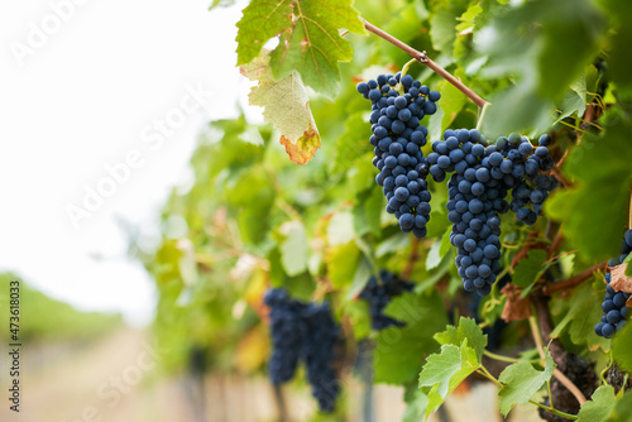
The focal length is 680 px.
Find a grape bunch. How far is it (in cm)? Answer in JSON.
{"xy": [488, 195], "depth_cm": 68.9}
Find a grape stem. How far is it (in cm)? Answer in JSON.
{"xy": [427, 63], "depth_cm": 71.9}
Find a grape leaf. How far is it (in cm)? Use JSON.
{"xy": [285, 108], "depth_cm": 76.7}
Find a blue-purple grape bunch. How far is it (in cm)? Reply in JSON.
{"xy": [401, 145], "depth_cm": 69.9}
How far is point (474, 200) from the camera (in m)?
0.681
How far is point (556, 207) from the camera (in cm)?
53.0
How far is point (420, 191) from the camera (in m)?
0.697
